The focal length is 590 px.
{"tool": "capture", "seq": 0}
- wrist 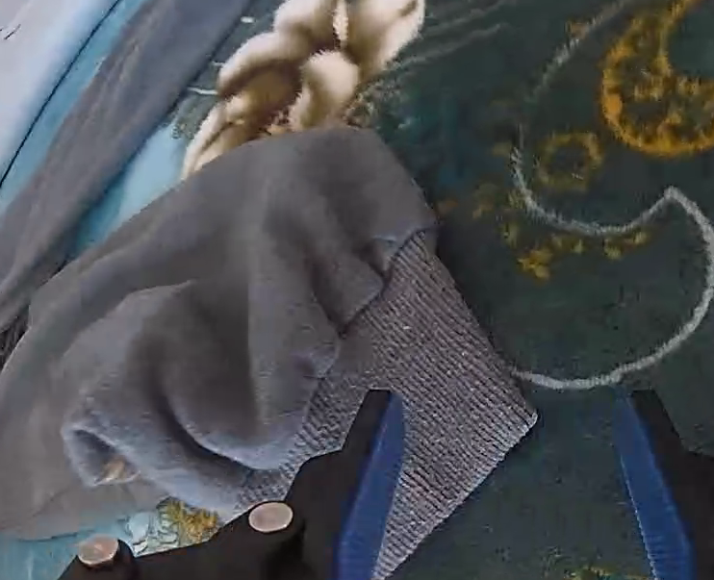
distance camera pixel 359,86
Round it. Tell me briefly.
The camera is separated from pixel 359,86 by 22 cm.

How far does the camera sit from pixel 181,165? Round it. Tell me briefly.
The range from the camera to pixel 181,165 is 31 cm.

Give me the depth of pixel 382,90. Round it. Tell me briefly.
Pixel 382,90 appears at a camera distance of 21 cm.

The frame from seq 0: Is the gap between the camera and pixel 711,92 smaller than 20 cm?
Yes.

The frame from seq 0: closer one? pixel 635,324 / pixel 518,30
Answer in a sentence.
Out of pixel 635,324 and pixel 518,30, closest to the camera is pixel 635,324.

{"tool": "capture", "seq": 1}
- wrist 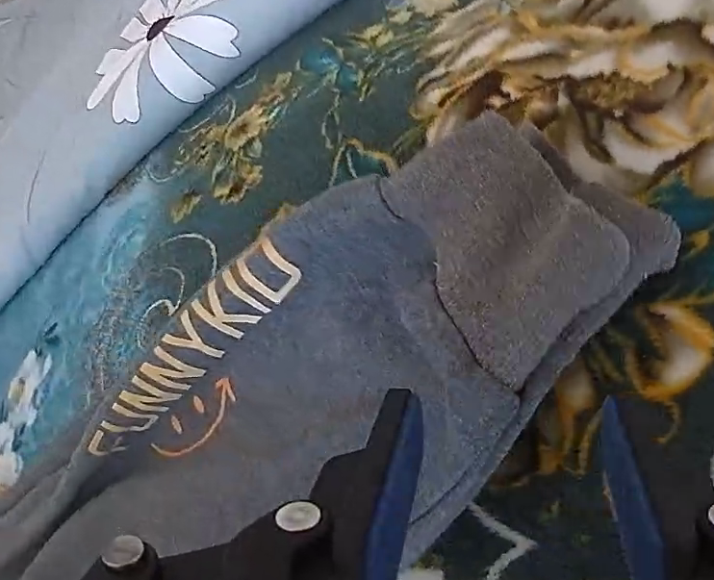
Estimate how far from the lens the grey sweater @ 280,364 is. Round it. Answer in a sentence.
From the viewpoint of this photo, the grey sweater @ 280,364 is 24 cm away.

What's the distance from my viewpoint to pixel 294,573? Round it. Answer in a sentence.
From the viewpoint of this photo, pixel 294,573 is 7 cm away.

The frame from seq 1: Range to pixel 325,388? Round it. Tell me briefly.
Pixel 325,388 has a depth from the camera of 23 cm.

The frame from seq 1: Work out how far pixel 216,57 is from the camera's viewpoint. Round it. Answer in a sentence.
Relative to the camera, pixel 216,57 sits at a depth of 43 cm.

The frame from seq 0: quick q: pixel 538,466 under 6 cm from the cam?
No.

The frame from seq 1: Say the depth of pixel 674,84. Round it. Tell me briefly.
The picture puts pixel 674,84 at a depth of 22 cm.

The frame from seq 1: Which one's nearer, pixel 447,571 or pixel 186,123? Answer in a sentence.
Of pixel 447,571 and pixel 186,123, the camera is closer to pixel 447,571.

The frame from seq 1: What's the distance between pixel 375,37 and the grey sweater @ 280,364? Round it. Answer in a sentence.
Between pixel 375,37 and the grey sweater @ 280,364, the distance is 24 cm.

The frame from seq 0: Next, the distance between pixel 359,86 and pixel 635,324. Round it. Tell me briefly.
The distance from pixel 359,86 to pixel 635,324 is 14 cm.

